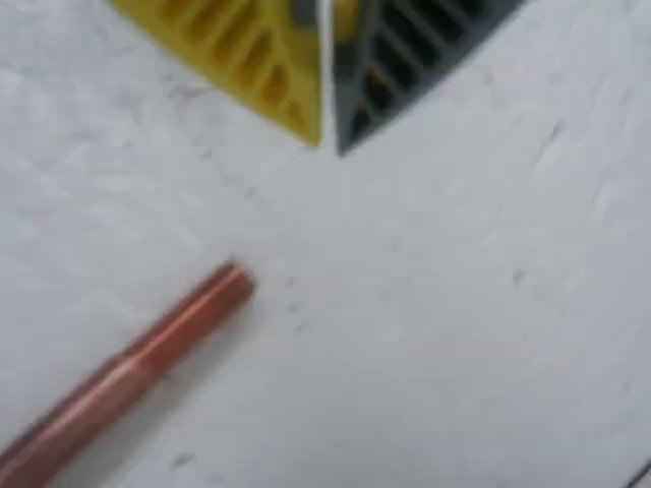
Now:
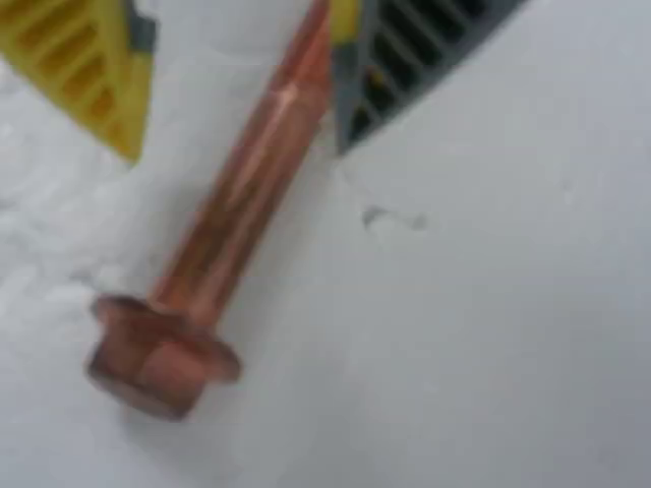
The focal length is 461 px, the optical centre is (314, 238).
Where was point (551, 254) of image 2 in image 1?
[574, 201]
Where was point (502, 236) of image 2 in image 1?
[547, 177]
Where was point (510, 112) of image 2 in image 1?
[587, 93]
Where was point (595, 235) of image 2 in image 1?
[606, 197]
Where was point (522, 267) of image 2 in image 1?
[551, 204]
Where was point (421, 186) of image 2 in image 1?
[507, 122]
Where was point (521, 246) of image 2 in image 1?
[556, 188]
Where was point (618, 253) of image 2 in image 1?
[616, 215]
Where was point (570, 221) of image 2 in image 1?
[595, 182]
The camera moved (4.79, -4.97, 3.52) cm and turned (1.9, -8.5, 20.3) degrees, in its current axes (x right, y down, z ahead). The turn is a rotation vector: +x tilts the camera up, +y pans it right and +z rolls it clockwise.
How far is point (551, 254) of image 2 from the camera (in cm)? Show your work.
In image 1: (574, 201)
Lens distortion: small
Without the rotation = (574, 201) rotated by (-1.9, 8.5, -20.3) degrees = (639, 104)
Disparity in y = 104 − 254 = -150 px
Pixels from centre = 104 − 238 = -134 px
Depth = (focal length × move down − pixels from centre × move ahead) / disparity = (461 × (-4.97) − (-134) × 3.52) / (-150) = (-2291.17 − (-471.68)) / (-150) = -1819.49 / (-150) = 12.1 cm
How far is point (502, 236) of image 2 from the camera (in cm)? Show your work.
In image 1: (547, 177)
Lens distortion: small
Without the rotation = (547, 177) rotated by (-1.9, 8.5, -20.3) degrees = (600, 92)
Disparity in y = 92 − 236 = -144 px
Pixels from centre = 92 − 238 = -146 px
Depth = (focal length × move down − pixels from centre × move ahead) / disparity = (461 × (-4.97) − (-146) × 3.52) / (-144) = (-2291.17 − (-513.92)) / (-144) = -1777.25 / (-144) = 12.3 cm
